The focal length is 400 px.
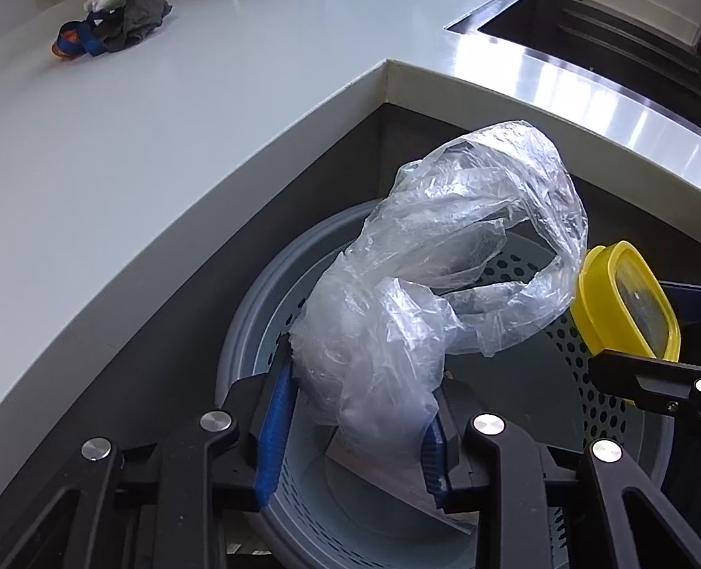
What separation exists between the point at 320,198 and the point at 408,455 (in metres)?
0.214

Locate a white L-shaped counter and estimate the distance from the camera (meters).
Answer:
[89, 174], 0.181 meters

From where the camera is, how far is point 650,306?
0.496ft

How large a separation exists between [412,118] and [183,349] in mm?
240

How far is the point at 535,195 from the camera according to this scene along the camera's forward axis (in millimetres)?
111

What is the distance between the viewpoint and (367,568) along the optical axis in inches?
6.95

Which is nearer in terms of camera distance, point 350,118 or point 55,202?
point 55,202

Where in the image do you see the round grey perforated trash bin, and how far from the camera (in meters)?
(254, 332), 0.211 meters

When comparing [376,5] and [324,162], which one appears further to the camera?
[376,5]

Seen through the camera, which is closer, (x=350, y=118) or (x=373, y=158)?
(x=350, y=118)

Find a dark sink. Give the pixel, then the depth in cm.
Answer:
(613, 31), 44.2 cm

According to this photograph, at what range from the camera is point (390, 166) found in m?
0.351

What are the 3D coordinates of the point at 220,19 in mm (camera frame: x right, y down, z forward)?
(-132, -262, 321)

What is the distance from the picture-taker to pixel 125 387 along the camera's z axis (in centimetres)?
17.7

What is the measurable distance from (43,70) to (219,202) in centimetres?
35.2

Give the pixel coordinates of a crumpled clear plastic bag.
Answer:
(436,292)

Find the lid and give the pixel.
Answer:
(622, 309)

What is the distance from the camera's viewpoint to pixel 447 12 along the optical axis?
327mm

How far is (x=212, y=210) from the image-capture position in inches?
7.03

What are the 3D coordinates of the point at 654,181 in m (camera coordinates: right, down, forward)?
(0.199, -0.062, 0.199)

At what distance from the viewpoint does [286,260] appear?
0.763 feet

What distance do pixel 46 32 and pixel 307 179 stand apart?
0.578 meters
